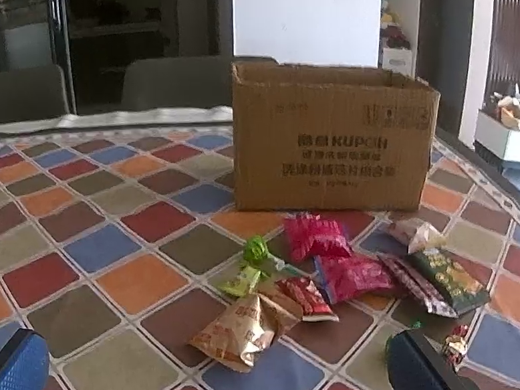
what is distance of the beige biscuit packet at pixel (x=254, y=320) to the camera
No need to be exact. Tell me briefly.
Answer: That's 0.28 meters.
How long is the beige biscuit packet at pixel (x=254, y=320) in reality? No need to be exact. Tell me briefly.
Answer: around 0.06 meters
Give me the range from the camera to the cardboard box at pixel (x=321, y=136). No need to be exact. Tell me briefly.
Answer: Looks like 0.43 meters.
